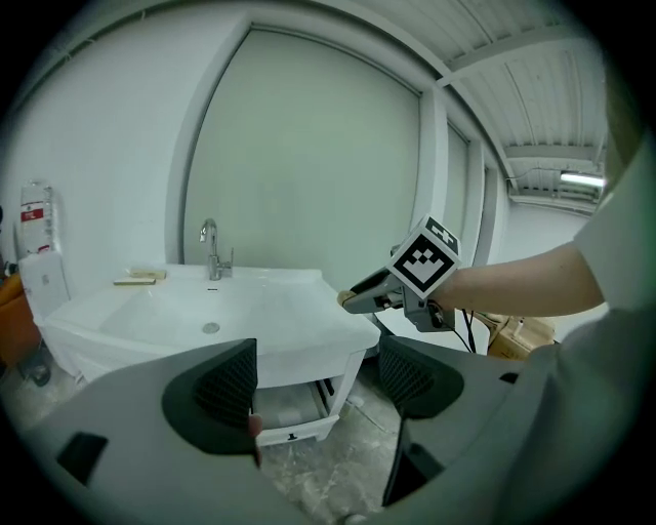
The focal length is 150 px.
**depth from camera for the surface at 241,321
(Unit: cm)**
50.8 cm from the camera.

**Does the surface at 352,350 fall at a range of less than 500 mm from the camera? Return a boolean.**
true

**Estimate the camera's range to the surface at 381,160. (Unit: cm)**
I'd say 90.4 cm.

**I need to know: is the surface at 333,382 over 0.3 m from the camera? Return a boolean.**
true

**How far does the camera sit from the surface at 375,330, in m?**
The depth is 0.398 m.

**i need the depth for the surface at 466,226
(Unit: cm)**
Close to 143.5 cm.

